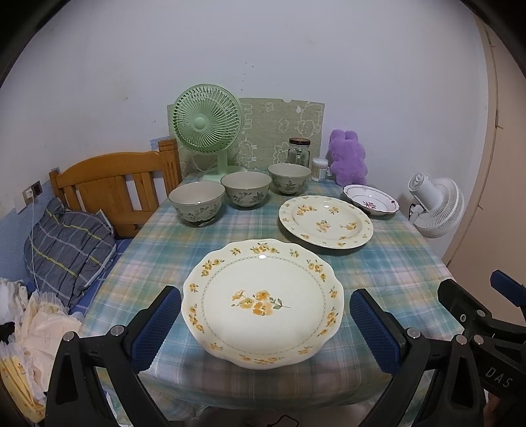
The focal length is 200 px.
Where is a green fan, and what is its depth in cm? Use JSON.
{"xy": [205, 123], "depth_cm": 46.4}
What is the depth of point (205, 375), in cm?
18.1
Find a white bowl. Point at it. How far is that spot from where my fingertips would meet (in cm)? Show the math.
Where the fingertips would meet: at (264, 281), depth ≈ 13.1 cm
White bowl: at (242, 191), depth ≈ 43.7 cm
Forward = object depth - fingertip depth = 43.7 - 13.1 = 30.6 cm
Right of the fingertips ≈ -5.0 cm
Down from the fingertips ≈ -11.7 cm
Total distance = sqrt(forward^2 + right^2 + down^2) = sqrt(30.6^2 + (-5.0)^2 + (-11.7)^2) = 33.1 cm
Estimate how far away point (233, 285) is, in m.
0.29
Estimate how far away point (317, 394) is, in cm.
16.5
